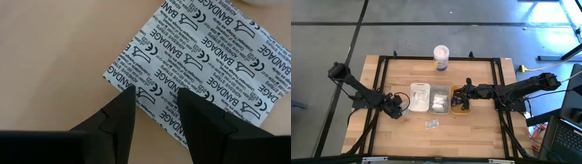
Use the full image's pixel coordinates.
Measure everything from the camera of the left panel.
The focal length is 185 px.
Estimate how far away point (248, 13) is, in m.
0.10
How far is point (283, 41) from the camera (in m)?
0.10
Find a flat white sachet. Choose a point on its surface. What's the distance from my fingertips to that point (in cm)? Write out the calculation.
Where the fingertips would meet: pixel (156, 95), depth ~ 11.0 cm
Flat white sachet: pixel (212, 55), depth ~ 10.3 cm
Ahead = object depth - fingertip depth = 10.3 - 11.0 = -0.7 cm
Right of the fingertips ~ 3.1 cm
Down from the fingertips ~ -2.3 cm
Straight-line distance = sqrt(ahead**2 + right**2 + down**2) = sqrt((-0.7)**2 + 3.1**2 + (-2.3)**2) = 3.9 cm
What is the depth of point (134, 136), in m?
0.10
